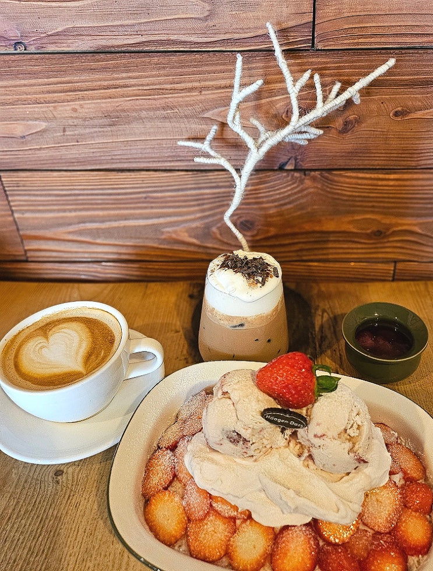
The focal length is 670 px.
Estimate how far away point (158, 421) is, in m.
0.522
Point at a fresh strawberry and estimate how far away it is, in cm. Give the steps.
Pixel: (294, 380)
Opposite edges: (256, 377), (337, 384)
Size in pixels = √((337 - 256)² + (384 - 377)²) = 81 px
Physical size ≈ 5.7 cm
Depth = focal length · physical size / size in pixels = 670 · 5.7 / 81 = 47.1 cm
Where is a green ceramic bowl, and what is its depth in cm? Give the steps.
Pixel: (384, 341)
Opposite edges: (342, 321), (420, 359)
Size in pixels = √((420 - 342)² + (359 - 321)²) = 87 px
Physical size ≈ 7.5 cm
Depth = focal length · physical size / size in pixels = 670 · 7.5 / 87 = 57.8 cm
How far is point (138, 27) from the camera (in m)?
0.572
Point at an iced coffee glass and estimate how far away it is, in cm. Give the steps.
Pixel: (243, 309)
Opposite edges: (239, 359), (246, 252)
Size in pixels = √((246 - 239)² + (359 - 252)²) = 107 px
Physical size ≈ 9.0 cm
Depth = focal length · physical size / size in pixels = 670 · 9.0 / 107 = 56.4 cm
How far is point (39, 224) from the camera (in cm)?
69.9
